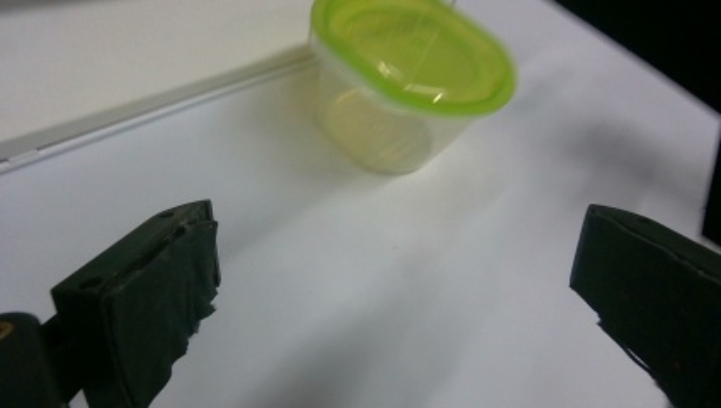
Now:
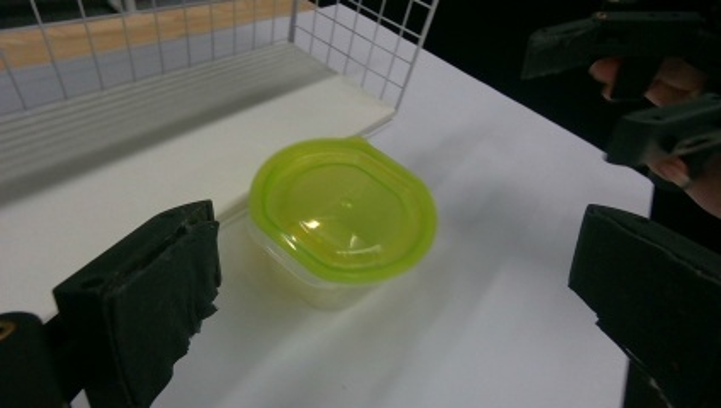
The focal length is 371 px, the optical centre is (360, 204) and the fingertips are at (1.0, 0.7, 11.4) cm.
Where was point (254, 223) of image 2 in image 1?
[318, 37]
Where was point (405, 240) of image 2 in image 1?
[477, 89]
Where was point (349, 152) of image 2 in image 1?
[418, 0]
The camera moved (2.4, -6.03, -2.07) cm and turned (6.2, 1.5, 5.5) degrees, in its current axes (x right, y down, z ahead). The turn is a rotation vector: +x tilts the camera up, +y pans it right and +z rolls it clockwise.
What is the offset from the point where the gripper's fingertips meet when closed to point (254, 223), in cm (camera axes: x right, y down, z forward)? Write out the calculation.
In image 1: (318, 37)
Lens distortion: small
Without the rotation = (318, 37) rotated by (-6.2, -1.5, -5.5) degrees = (297, 88)
Parallax in y = 88 - 223 = -135 px
Pixels from centre = 88 - 204 = -116 px
Depth = (focal length · move down - pixels from centre · move ahead) / parallax = (371 · (-6.03) - (-116) · (-2.07)) / (-135) = (-2237.13 - 240.12) / (-135) = -2477.25 / (-135) = 18.4 cm
Right of the camera = (x - centre x) · depth / focal length = (254 - 360) · 18.4 / 371 = -5.3 cm
Down from the camera = (y - centre y) · depth / focal length = (223 - 204) · 18.4 / 371 = 0.9 cm
From the fingertips = (right, down, depth) - fingertips = (-5.3, 0.9, 18.4) - (1.0, 0.7, 11.4) = (-6.3, 0.2, 7.0) cm
Between the fingers? no
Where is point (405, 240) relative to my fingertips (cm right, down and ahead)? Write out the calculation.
In image 1: (477, 89)
Lens distortion: small
Without the rotation = (477, 89) rotated by (-6.2, -1.5, -5.5) degrees = (454, 123)
Parallax in y = 123 - 240 = -117 px
Pixels from centre = 123 - 204 = -81 px
Depth = (focal length · move down - pixels from centre · move ahead) / parallax = (371 · (-6.03) - (-81) · (-2.07)) / (-117) = (-2237.13 - 167.67) / (-117) = -2404.8 / (-117) = 20.6 cm
Right of the camera = (x - centre x) · depth / focal length = (405 - 360) · 20.6 / 371 = 2.5 cm
Down from the camera = (y - centre y) · depth / focal length = (240 - 204) · 20.6 / 371 = 2.0 cm
From the fingertips = (right, down, depth) - fingertips = (2.5, 2.0, 20.6) - (1.0, 0.7, 11.4) = (1.5, 1.3, 9.2) cm
Between the fingers? no
